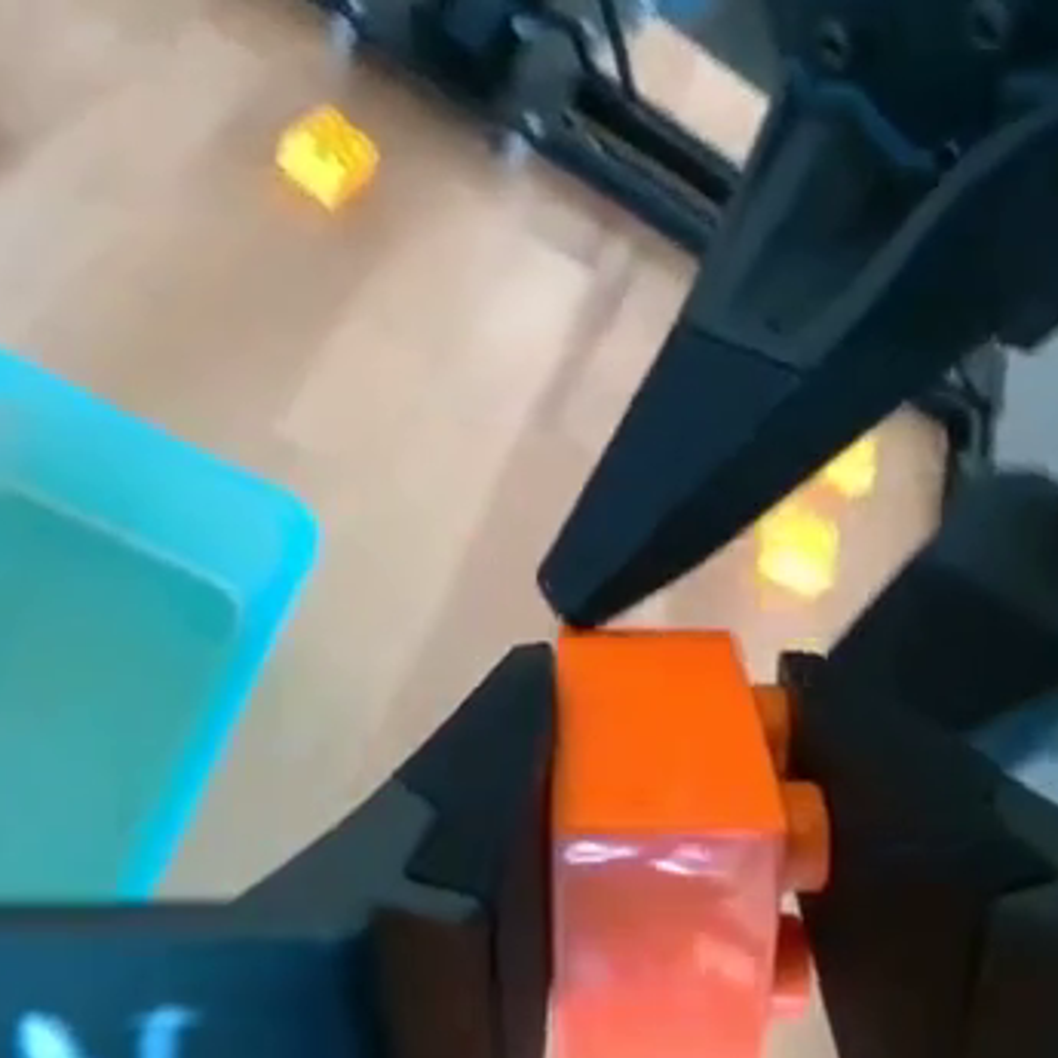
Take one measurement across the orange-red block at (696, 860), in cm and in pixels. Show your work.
Physical span ≈ 2.3 cm
Opposite edges: (552, 859), (822, 862)
Span in the image = √((822 - 552)² + (862 - 859)²) = 270 px
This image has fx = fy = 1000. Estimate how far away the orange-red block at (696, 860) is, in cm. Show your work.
Distance = focal length · physical span / span in the image = 1000 · 2.3 / 270 = 8.5 cm
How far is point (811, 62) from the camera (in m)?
0.123
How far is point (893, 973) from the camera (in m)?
0.069
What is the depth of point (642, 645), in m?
0.106
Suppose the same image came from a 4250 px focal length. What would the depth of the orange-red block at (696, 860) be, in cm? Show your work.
Distance = focal length · physical span / span in the image = 4250 · 2.3 / 270 = 36.2 cm
